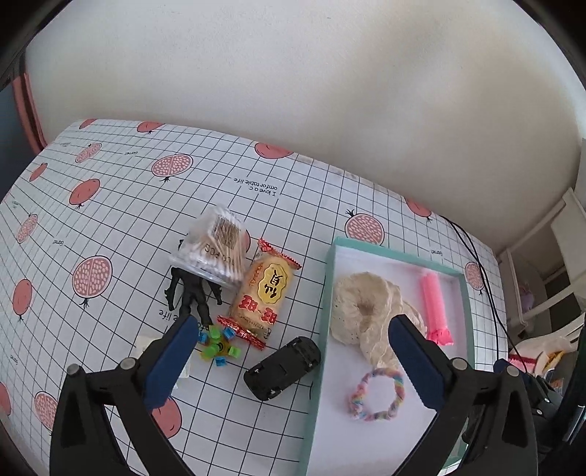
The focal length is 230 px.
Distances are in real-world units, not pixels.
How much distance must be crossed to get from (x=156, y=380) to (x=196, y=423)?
0.16 meters

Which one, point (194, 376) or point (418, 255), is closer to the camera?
point (194, 376)

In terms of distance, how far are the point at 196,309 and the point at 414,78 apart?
453 mm

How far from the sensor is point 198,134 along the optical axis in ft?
1.18

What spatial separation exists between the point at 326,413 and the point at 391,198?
34.7cm

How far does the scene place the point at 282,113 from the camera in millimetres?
371

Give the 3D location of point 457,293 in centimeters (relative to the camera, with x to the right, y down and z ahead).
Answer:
(25.9, 6.6, 27.8)

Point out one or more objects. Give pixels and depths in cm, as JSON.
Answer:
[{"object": "worktop", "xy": [109, 205], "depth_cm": 25.1}, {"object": "crinkled snack packet", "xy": [262, 292], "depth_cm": 20.8}, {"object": "black moulded figurine", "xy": [191, 297], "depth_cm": 20.3}, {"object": "glossy black toy car", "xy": [281, 368], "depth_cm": 18.1}]

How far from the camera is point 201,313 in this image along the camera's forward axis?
0.19m

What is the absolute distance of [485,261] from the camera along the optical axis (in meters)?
0.35

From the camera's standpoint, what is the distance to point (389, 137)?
35.2 cm

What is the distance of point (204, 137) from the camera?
1.171 ft

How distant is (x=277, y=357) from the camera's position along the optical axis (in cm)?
18.6

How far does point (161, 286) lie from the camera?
0.22 m

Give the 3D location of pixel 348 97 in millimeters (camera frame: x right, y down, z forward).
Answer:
(98, -268, 316)

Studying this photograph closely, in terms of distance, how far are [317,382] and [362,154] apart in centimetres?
39.6

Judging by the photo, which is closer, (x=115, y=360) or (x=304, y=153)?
(x=115, y=360)

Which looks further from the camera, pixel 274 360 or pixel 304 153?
pixel 304 153
